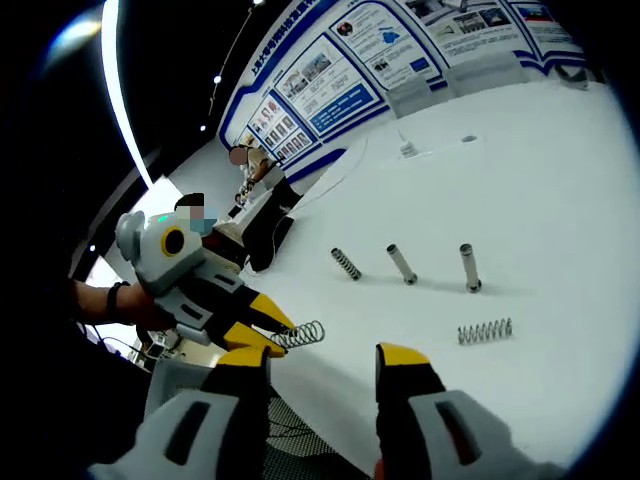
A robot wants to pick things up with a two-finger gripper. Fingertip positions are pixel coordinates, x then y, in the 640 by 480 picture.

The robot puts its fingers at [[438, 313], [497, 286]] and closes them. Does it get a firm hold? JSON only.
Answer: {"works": false, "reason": "misses"}

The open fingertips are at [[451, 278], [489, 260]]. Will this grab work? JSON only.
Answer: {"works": true}

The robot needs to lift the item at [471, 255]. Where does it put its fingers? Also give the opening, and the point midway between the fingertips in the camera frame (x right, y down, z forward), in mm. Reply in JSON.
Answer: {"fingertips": [[460, 278], [480, 261]], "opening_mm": 26, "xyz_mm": [134, 20, 158]}

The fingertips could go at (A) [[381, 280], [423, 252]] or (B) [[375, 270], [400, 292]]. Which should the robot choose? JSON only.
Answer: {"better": "A", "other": "slips"}

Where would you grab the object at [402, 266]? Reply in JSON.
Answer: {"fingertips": [[390, 281], [414, 252]]}

